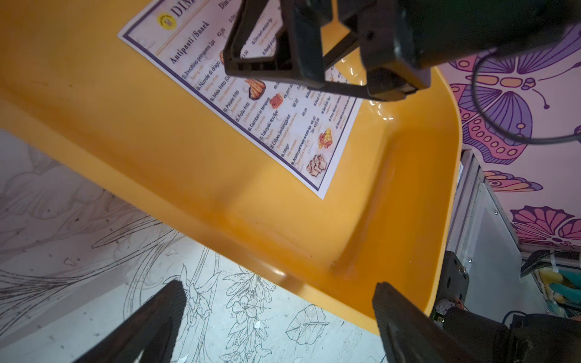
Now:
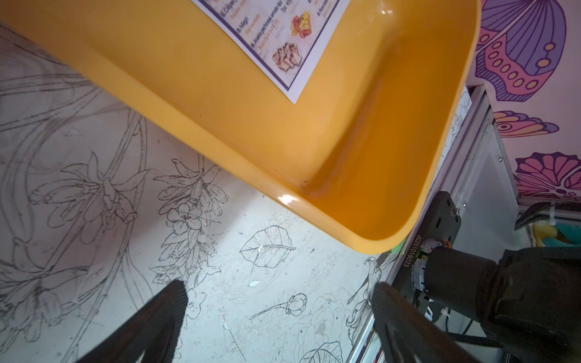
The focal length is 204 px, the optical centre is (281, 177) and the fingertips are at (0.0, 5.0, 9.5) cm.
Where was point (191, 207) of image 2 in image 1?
[249, 298]
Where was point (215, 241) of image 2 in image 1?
[267, 325]
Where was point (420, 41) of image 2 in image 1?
[416, 139]
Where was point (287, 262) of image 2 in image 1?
[323, 337]
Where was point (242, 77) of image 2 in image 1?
[285, 188]
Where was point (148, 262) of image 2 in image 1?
[218, 351]
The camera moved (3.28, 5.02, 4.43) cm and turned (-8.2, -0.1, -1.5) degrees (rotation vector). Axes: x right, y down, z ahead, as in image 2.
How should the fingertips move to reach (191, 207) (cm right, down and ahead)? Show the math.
Match in image 1: (249, 298)
Lens distortion: small
With the camera's turn undone = (249, 298) rotated by (8.2, 0.1, 1.5) degrees = (249, 261)
Shift in x = 249 - 191 = 58 px
Pixels from centre = 249 - 281 = -32 px
Depth = (focal length * move right - pixels from centre * move ahead) / shift = (204 * 3.28 - (-32) * 4.43) / 58 = (669.12 - (-141.76)) / 58 = 810.88 / 58 = 14.0 cm
Right of the camera: about -6.1 cm
Down from the camera: about 1.9 cm
Offset = (right, down, depth) - fingertips = (-6.1, 1.9, 14.0) - (0.0, 5.0, 9.5) = (-6.1, -3.1, 4.5) cm
Between the fingers? no
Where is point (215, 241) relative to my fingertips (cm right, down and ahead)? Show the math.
Match in image 1: (267, 325)
Lens distortion: small
With the camera's turn undone = (267, 325) rotated by (8.2, 0.1, 1.5) degrees = (265, 284)
Shift in x = 265 - 215 = 50 px
Pixels from centre = 265 - 281 = -16 px
Depth = (focal length * move right - pixels from centre * move ahead) / shift = (204 * 3.28 - (-16) * 4.43) / 50 = (669.12 - (-70.88)) / 50 = 740 / 50 = 14.8 cm
Right of the camera: about -4.7 cm
Down from the camera: about 4.3 cm
Offset = (right, down, depth) - fingertips = (-4.7, 4.3, 14.8) - (0.0, 5.0, 9.5) = (-4.7, -0.7, 5.3) cm
Between the fingers? no
